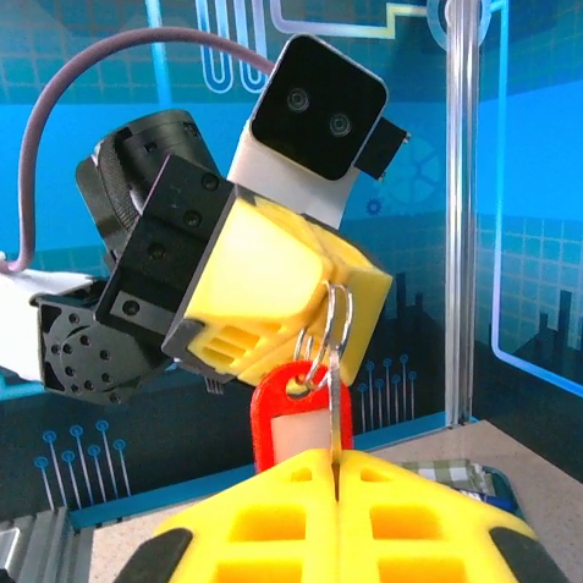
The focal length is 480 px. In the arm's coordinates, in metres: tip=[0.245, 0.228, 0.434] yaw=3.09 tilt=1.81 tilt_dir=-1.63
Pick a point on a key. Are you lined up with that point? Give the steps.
Key: pixel (336, 422)
Where the gripper would land if lowered straight down: (338, 475)
Gap right in the picture ≈ -0.001 m
Gap up in the picture ≈ -0.003 m
Picture right, in the arm's axes = (cos(yaw), sin(yaw)) = (cos(3.09), sin(3.09)) = (-0.999, 0.052)
Picture up, in the arm's axes = (-sin(yaw), cos(yaw)) = (-0.052, -0.999)
Move = gap right * picture right + gap up * picture up = -0.001 * (-0.999, 0.052) + (-0.003) * (-0.052, -0.999) = (0.001, 0.003) m
Goal = tip + move = (0.245, 0.228) + (0.001, 0.003) = (0.246, 0.231) m
Distance to move = sqrt(0.001^2 + 0.003^2) = 0.003 m
Lined up (within 0.02 m)? 0.003 < 0.02, so yes
